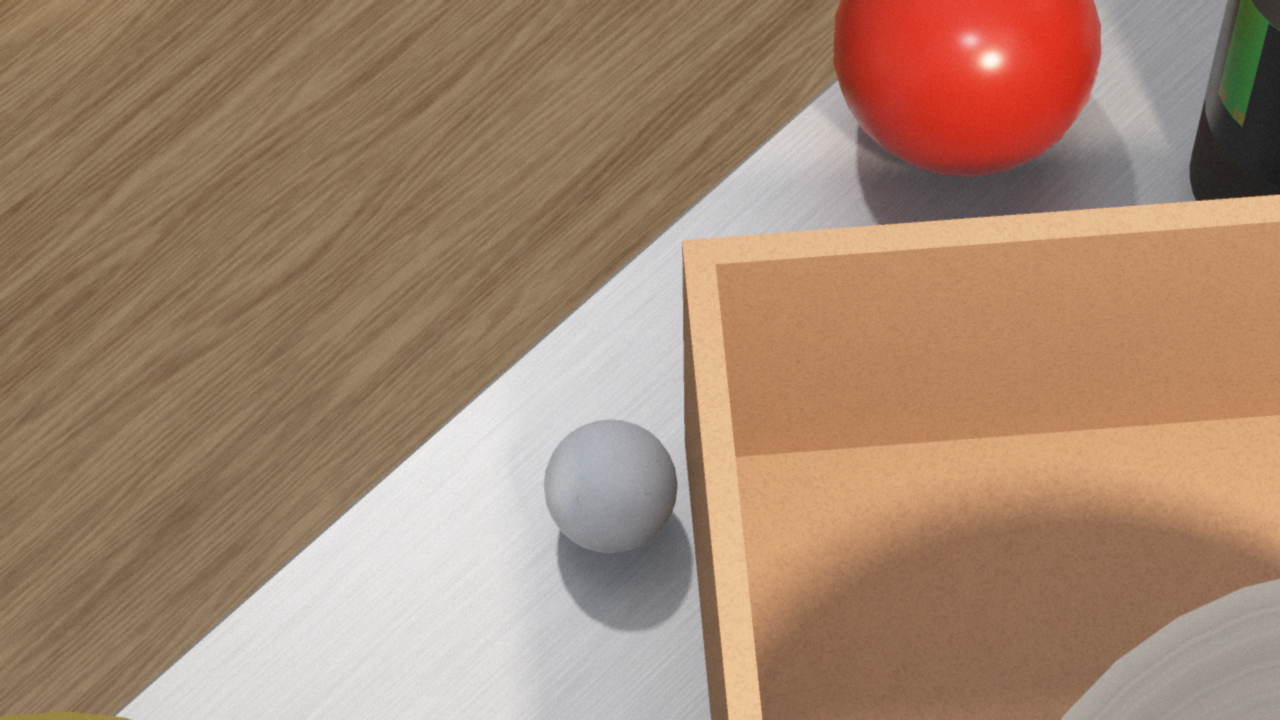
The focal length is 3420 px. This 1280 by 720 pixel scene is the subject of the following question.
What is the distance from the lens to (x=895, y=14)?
3.405 ft

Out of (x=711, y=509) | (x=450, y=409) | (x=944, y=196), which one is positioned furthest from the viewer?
(x=450, y=409)

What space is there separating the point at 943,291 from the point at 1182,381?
0.100 meters

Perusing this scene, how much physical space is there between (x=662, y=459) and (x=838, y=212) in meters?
0.122

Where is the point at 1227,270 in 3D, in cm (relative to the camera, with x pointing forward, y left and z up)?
(96.4, -16.6, 2.5)

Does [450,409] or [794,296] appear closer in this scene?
[794,296]

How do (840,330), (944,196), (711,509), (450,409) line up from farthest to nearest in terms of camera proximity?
(450,409) → (944,196) → (840,330) → (711,509)

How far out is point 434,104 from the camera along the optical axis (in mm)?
2188

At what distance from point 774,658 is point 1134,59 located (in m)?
0.245

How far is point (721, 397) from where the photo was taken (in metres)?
0.919

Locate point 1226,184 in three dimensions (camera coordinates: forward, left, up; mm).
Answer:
(1058, -181, 54)

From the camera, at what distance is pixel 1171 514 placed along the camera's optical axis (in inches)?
40.54

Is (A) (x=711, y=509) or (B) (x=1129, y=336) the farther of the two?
(B) (x=1129, y=336)

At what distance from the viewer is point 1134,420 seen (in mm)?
1041

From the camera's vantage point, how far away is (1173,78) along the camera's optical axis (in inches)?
43.64

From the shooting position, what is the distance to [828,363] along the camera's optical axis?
994 mm

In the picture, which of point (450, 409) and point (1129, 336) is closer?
point (1129, 336)

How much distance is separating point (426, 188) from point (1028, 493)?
1.161 meters

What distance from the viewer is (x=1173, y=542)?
1025 millimetres

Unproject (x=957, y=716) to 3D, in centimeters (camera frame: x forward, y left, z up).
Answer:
(99.9, -9.3, -10.4)

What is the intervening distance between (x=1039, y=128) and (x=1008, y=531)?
0.408 feet

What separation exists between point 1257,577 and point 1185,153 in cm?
15.1

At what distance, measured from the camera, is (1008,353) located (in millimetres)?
997
